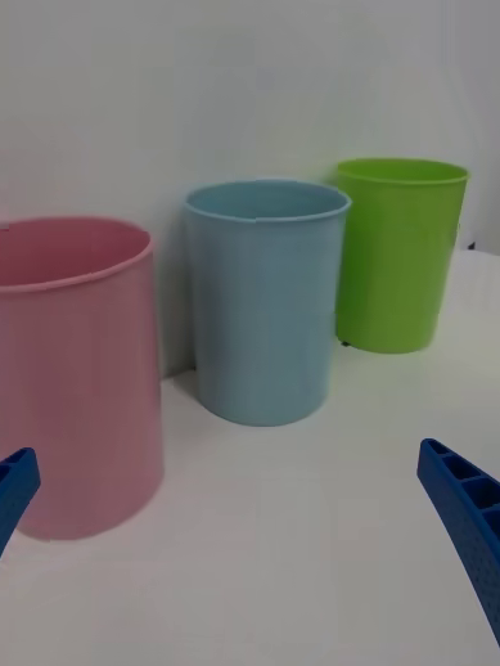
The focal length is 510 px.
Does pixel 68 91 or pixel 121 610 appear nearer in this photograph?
pixel 121 610

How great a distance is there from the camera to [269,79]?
0.553 meters

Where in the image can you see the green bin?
(397, 250)

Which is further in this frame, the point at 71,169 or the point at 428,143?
the point at 428,143

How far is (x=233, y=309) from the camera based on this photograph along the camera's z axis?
1.565 feet

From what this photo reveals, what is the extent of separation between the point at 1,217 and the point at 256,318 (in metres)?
0.242

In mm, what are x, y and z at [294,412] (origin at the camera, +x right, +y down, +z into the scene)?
(48, 83, 541)

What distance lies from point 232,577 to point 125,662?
9.1 centimetres

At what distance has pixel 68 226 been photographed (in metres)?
0.434

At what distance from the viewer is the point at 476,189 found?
956 mm

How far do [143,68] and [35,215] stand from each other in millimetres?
169

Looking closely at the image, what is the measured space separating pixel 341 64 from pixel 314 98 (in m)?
0.057

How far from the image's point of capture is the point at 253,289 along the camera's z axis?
46.1 centimetres

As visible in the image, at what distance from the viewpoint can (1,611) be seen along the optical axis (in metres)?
0.356

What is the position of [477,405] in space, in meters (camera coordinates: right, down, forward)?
(0.252, 0.080, 0.568)

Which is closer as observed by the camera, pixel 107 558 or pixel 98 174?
pixel 107 558

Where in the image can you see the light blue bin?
(264, 297)

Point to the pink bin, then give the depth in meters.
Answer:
(48, 377), 0.335 meters

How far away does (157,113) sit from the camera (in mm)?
484

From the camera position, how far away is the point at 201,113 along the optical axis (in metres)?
0.514
